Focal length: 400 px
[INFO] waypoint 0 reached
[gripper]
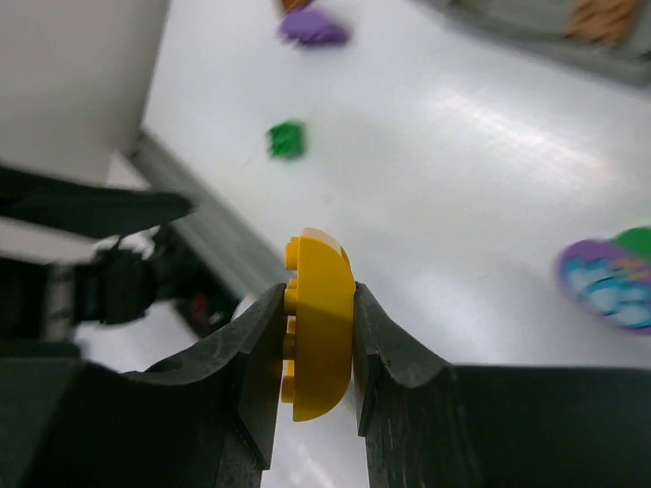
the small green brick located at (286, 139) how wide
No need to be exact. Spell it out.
thirty-seven millimetres
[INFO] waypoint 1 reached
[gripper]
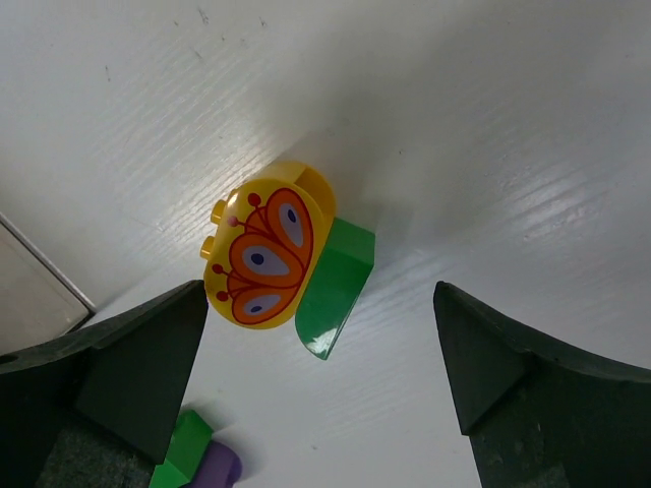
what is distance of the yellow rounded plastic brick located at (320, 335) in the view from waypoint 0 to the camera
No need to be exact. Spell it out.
one hundred twenty-three millimetres
